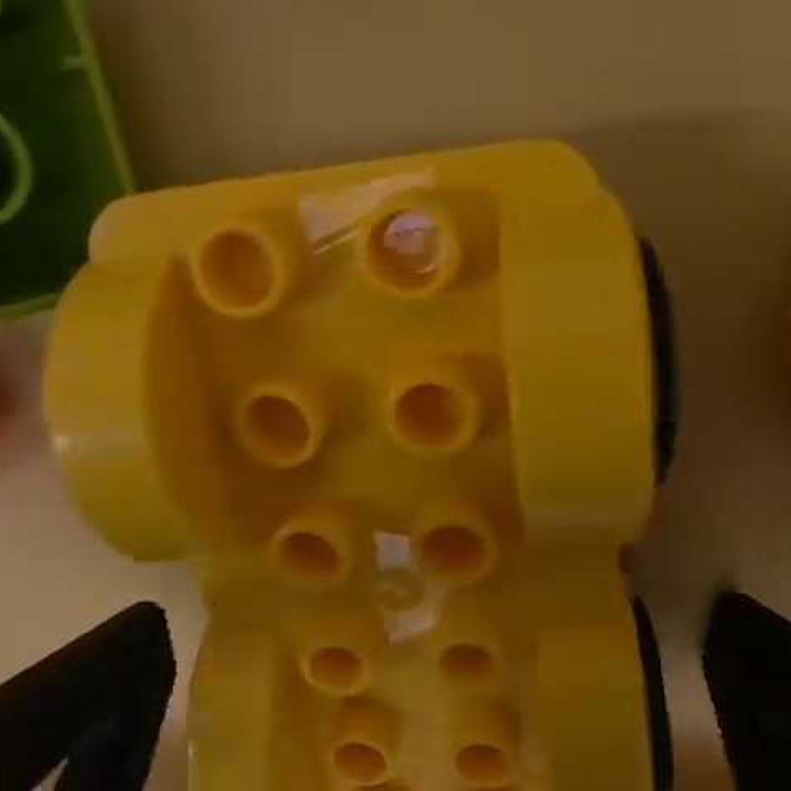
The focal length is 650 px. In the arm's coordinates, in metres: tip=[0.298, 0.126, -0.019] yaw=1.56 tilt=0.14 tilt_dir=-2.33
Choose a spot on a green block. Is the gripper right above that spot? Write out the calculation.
Green block: at (20, 248)
Spot straight below the gripper: (441, 635)
Offset right in the image ~ -0.048 m
Offset up in the image ~ 0.056 m
Image right, in the arm's axes = (cos(yaw), sin(yaw)) = (cos(1.56), sin(1.56)) = (0.011, 1.000)
Image up, in the arm's axes = (-sin(yaw), cos(yaw)) = (-1.000, 0.011)
Move = offset right * image right + offset up * image up = -0.048 * (0.011, 1.000) + 0.056 * (-1.000, 0.011) = (-0.057, -0.047) m
New position = tip + move = (0.298, 0.126) + (-0.057, -0.047) = (0.241, 0.079) m
Length of the move = sqrt((-0.057)**2 + (-0.047)**2) = 0.074 m
Lined up (within 0.02 m)? 0.074 >= 0.02, so no
